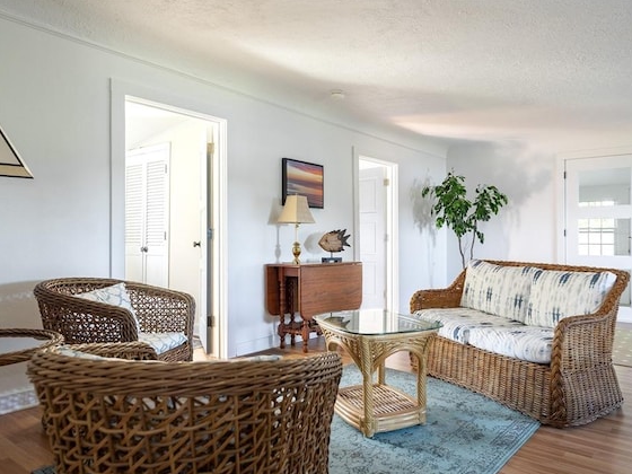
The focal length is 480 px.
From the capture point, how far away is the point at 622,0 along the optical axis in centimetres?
241

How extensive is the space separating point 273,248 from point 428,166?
2.97 metres

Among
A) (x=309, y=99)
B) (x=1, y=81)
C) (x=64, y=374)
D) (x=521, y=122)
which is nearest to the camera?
(x=64, y=374)

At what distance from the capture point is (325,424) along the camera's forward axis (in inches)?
43.7

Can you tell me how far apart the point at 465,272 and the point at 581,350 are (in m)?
1.28

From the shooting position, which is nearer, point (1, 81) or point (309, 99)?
point (1, 81)

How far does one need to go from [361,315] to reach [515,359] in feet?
2.75

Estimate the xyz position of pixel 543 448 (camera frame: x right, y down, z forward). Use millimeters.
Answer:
(970, 902, 2042)

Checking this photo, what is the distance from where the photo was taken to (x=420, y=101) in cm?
425

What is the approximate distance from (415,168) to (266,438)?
5286 millimetres

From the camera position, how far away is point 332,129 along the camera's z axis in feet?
15.3

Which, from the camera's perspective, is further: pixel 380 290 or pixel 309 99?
pixel 380 290

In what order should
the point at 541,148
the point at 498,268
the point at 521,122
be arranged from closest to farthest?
the point at 498,268 < the point at 521,122 < the point at 541,148

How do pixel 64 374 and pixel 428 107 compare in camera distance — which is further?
pixel 428 107

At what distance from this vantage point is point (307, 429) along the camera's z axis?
1046 mm

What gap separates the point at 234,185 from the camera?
3696 millimetres

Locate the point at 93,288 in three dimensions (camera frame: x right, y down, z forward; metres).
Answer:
(-1.22, 0.28, 2.66)

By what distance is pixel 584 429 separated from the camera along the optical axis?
7.37ft

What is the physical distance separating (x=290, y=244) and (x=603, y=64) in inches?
106

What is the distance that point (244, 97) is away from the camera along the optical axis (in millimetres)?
3782

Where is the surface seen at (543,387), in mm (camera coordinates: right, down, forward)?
(1106, 732, 2329)

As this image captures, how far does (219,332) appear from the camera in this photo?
3639 millimetres

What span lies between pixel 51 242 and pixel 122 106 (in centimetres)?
93
